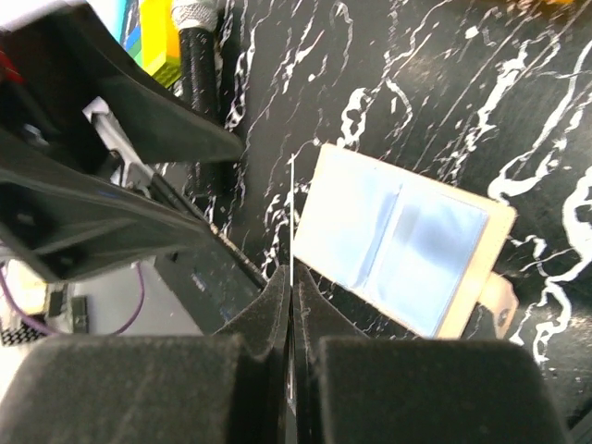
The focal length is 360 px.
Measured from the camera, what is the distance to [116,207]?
0.16 meters

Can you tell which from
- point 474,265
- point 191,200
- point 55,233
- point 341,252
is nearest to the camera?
point 55,233

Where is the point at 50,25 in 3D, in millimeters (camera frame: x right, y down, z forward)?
(-129, -105, 188)

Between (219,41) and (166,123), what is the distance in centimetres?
25.1

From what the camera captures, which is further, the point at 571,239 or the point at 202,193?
the point at 202,193

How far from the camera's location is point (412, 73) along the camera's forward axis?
0.26 m

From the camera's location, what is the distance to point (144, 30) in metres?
0.48

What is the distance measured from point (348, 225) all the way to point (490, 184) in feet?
0.35

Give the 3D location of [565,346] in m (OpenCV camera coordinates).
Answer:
(0.150, 0.067, 0.199)

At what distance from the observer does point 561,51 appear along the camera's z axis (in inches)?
7.73

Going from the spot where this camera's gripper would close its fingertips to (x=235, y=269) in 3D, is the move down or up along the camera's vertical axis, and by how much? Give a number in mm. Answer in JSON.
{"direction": "down", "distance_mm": 31}

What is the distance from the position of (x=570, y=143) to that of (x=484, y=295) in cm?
9.8

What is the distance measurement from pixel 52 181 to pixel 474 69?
0.24 m

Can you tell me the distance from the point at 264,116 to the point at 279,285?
28.7 centimetres

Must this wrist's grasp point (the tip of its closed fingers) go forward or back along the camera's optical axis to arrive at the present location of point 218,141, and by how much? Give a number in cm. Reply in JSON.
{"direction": "forward", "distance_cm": 7.5}

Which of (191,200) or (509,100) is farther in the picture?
(191,200)

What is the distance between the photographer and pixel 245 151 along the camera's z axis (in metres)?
0.39

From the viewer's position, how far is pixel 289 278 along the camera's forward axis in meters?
0.12

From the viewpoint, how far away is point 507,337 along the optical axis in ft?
0.72

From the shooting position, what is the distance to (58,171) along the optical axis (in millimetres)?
152

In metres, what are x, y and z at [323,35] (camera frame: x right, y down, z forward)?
(0.023, -0.164, 0.312)

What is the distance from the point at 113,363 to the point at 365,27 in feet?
1.01

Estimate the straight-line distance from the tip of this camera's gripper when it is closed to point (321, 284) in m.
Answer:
0.18

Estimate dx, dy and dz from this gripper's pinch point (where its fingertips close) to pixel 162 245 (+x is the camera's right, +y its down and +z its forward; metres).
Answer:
(-0.065, -0.010, 0.029)

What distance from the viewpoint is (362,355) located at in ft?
0.11

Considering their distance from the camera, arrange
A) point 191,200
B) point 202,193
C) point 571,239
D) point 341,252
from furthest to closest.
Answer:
point 191,200
point 202,193
point 341,252
point 571,239

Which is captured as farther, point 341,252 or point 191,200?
point 191,200
